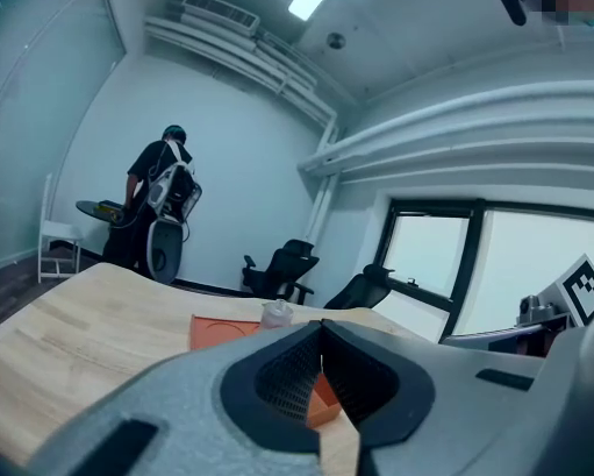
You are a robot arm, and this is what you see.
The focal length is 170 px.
Q: Find the distance between the box at (x=228, y=332) and the camera.
A: 0.34 metres
Q: From where the camera is, is the point at (x=330, y=111) the more distant one compared to the point at (x=439, y=325)?
A: yes
Q: Tell which is farther away: the point at (x=393, y=247) or the point at (x=306, y=106).
A: the point at (x=306, y=106)
Q: What's the distance from my viewpoint to the point at (x=270, y=132)?
A: 2.12 metres
Q: In this picture, how far from the camera is the point at (x=233, y=212)?
A: 2.07 metres
